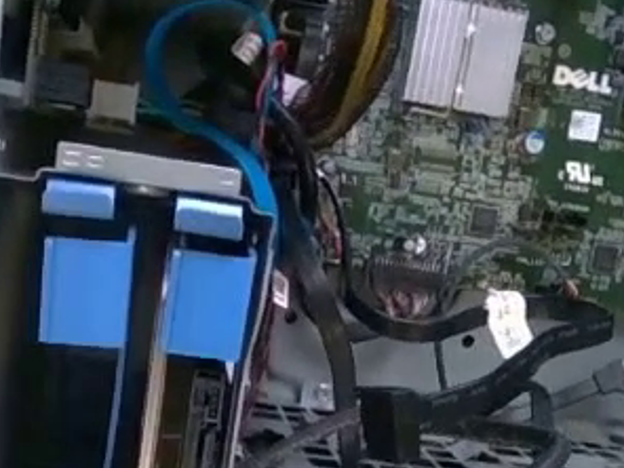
In three-dimensional space, how far apart are the spot at pixel (469,464) and the spot at pixel (622,169)? around 15 centimeters
What's the camera depth reading for the spot at pixel (622,169)? around 37 centimeters
Find the distance between the spot at pixel (622,184) and the spot at pixel (483,3). around 10 centimeters
